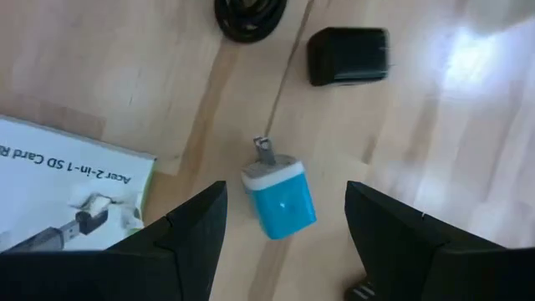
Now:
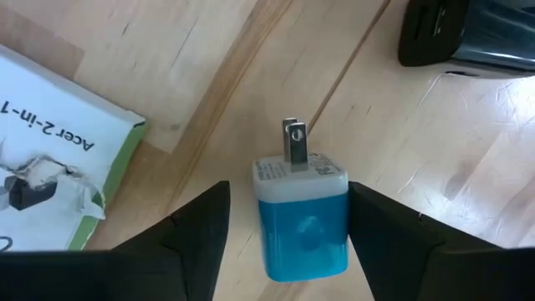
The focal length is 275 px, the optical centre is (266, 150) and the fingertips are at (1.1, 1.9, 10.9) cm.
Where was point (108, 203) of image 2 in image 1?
[142, 217]
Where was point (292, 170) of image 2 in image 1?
[267, 168]
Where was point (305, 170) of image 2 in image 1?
[275, 166]
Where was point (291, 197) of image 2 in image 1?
[270, 183]
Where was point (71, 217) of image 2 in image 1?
[121, 232]
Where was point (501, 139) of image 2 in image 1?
[388, 117]
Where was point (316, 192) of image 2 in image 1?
[285, 177]
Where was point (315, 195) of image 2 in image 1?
[285, 178]
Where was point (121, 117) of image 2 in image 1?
[145, 157]
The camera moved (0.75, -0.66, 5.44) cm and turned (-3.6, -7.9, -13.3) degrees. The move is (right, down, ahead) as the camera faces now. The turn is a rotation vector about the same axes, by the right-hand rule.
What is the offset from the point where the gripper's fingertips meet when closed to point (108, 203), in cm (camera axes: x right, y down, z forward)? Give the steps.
Same point in image 1: (142, 217)
Lens distortion: small
Without the rotation = (142, 217) rotated by (3.6, 7.9, 13.3) degrees = (177, 172)
Disparity in x = 177 - 108 = 69 px
Pixels from centre = 177 - 266 = -89 px
Depth = (focal length · move right - pixels from centre · move ahead) / disparity = (275 · 0.75 - (-89) · 5.44) / 69 = (206.25 - (-484.16)) / 69 = 690.41 / 69 = 10.0 cm
Right of the camera = (x - centre x) · depth / focal length = (108 - 266) · 10.0 / 275 = -5.7 cm
Down from the camera = (y - centre y) · depth / focal length = (203 - 150) · 10.0 / 275 = 1.9 cm
From the fingertips = (right, down, depth) - fingertips = (-5.7, 1.9, 10.0) - (1.1, 1.9, 10.9) = (-6.8, 0.0, -0.9) cm
Is that point where the fingertips would close? no
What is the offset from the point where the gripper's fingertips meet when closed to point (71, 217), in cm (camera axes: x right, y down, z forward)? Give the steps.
Same point in image 1: (121, 232)
Lens distortion: small
Without the rotation = (121, 232) rotated by (3.6, 7.9, 13.3) degrees = (156, 181)
Disparity in x = 156 - 71 = 85 px
Pixels from centre = 156 - 266 = -110 px
Depth = (focal length · move right - pixels from centre · move ahead) / disparity = (275 · 0.75 - (-110) · 5.44) / 85 = (206.25 - (-598.4)) / 85 = 804.65 / 85 = 9.5 cm
Right of the camera = (x - centre x) · depth / focal length = (71 - 266) · 9.5 / 275 = -6.7 cm
Down from the camera = (y - centre y) · depth / focal length = (217 - 150) · 9.5 / 275 = 2.3 cm
From the fingertips = (right, down, depth) - fingertips = (-6.7, 2.3, 9.5) - (1.1, 1.9, 10.9) = (-7.8, 0.4, -1.4) cm
Is that point where the fingertips would close? no
